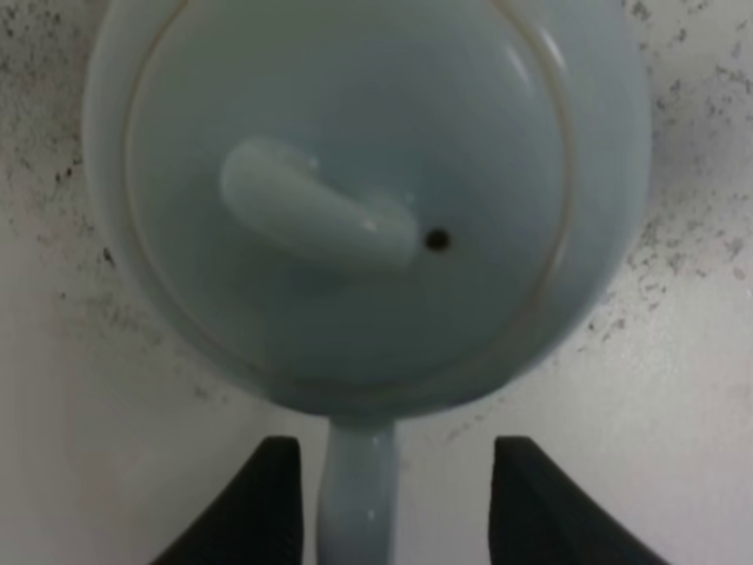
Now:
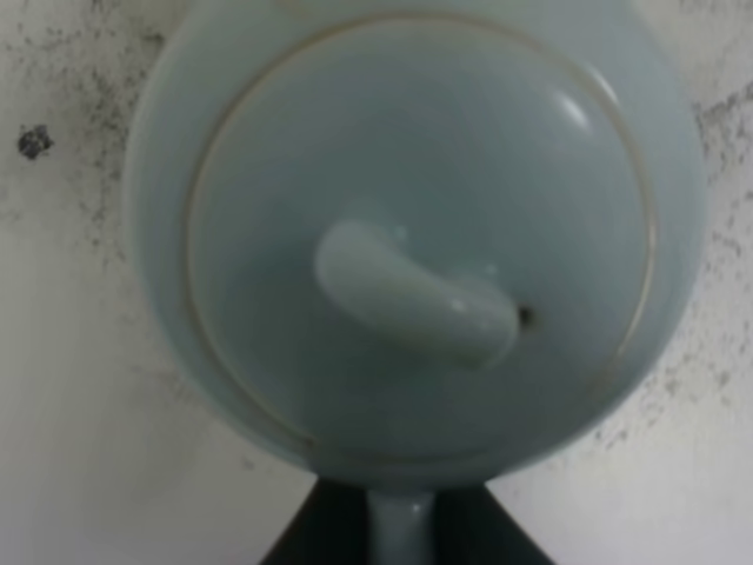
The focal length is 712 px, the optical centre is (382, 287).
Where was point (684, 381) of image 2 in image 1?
[688, 254]
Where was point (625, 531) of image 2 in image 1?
[630, 432]
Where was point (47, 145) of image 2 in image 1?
out of view
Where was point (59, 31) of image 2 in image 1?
out of view
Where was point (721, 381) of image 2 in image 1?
[733, 250]
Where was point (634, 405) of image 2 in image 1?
[632, 288]
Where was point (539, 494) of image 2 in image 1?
[530, 400]
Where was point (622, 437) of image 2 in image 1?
[620, 326]
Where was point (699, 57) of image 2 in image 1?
out of view
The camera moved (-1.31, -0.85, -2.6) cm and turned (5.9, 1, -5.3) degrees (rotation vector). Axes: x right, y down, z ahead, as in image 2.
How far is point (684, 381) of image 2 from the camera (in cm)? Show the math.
In image 1: (688, 254)
Lens distortion: small
Without the rotation = (688, 254) rotated by (-5.9, -1, 5.3) degrees = (672, 355)
Disparity in y = 355 - 381 = -26 px
Pixels from centre = 355 - 287 = 68 px
Depth = (focal length * move down - pixels from centre * move ahead) / disparity = (712 * (-0.85) - 68 * (-2.6)) / (-26) = (-605.2 - (-176.8)) / (-26) = -428.4 / (-26) = 16.5 cm
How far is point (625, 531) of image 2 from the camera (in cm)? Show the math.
In image 1: (630, 432)
Lens distortion: small
Without the rotation = (630, 432) rotated by (-5.9, -1, 5.3) degrees = (605, 532)
Disparity in x = 605 - 625 = -20 px
Pixels from centre = 605 - 382 = 223 px
Depth = (focal length * move right - pixels from centre * move ahead) / disparity = (712 * (-1.31) - 223 * (-2.6)) / (-20) = (-932.72 - (-579.8)) / (-20) = -352.92 / (-20) = 17.6 cm
